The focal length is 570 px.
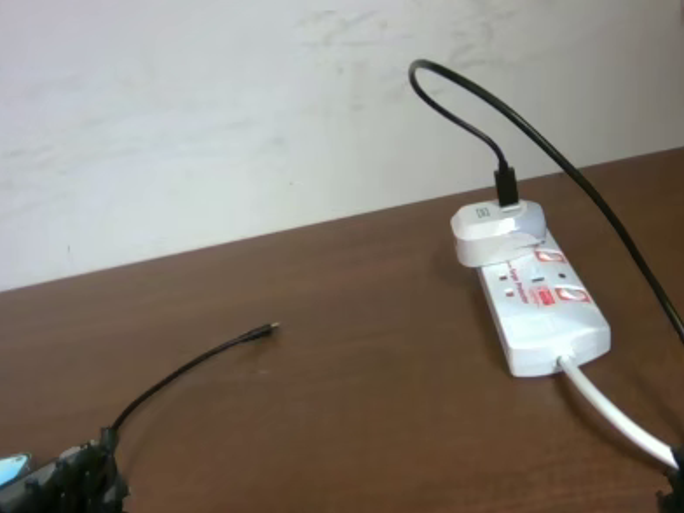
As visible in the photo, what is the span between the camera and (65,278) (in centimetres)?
68.0

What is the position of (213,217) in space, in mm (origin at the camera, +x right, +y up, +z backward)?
(-139, 43, -638)

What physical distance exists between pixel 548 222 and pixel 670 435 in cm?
26.4

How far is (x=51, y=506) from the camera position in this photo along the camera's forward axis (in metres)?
0.079

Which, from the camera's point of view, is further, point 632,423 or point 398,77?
point 398,77

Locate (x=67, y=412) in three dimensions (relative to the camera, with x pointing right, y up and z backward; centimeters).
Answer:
(-20.3, -11.6, -43.8)

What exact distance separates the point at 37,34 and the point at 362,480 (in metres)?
0.510

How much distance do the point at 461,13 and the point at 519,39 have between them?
0.204ft

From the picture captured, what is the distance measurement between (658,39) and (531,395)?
41.2 centimetres

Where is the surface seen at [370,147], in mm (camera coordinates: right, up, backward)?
(31, 114, -595)

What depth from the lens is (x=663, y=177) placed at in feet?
1.729

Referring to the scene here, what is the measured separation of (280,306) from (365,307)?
80 mm

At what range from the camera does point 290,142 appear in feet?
1.956

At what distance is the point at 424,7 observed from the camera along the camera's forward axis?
532mm

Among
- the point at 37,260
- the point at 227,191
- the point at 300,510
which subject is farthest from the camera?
the point at 37,260

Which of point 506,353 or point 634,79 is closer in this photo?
point 506,353

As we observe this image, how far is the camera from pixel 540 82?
55.6 cm

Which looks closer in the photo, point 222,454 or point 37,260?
point 222,454

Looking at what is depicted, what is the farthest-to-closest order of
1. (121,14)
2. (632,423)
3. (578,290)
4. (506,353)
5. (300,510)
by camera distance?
(121,14) > (578,290) > (506,353) > (300,510) > (632,423)

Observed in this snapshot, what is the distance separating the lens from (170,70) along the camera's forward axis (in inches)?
22.42

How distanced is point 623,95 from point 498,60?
138mm

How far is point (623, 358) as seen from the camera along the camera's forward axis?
33.2cm

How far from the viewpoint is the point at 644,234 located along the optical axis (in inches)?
17.65
